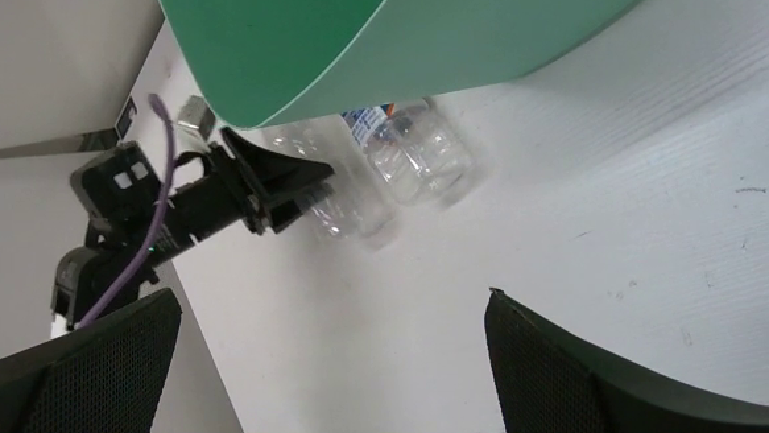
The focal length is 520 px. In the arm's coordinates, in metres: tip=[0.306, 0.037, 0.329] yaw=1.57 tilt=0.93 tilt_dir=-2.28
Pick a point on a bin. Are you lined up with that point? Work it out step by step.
Bin: pixel (458, 7)
Where the gripper would land, going straight down: (668, 161)
Error right in the picture ~ -0.039 m
Error up in the picture ~ 0.086 m
Picture right, in the arm's axes = (cos(yaw), sin(yaw)) = (cos(1.57), sin(1.57)) = (0.001, 1.000)
Picture up, in the arm's axes = (-sin(yaw), cos(yaw)) = (-1.000, 0.001)
Move = error right * picture right + error up * picture up = -0.039 * (0.001, 1.000) + 0.086 * (-1.000, 0.001) = (-0.086, -0.039) m
Goal = tip + move = (0.306, 0.037) + (-0.086, -0.039) = (0.220, -0.002) m
Distance to move = sqrt((-0.086)**2 + (-0.039)**2) = 0.094 m
Lined up (within 0.02 m)? 0.094 >= 0.02, so no
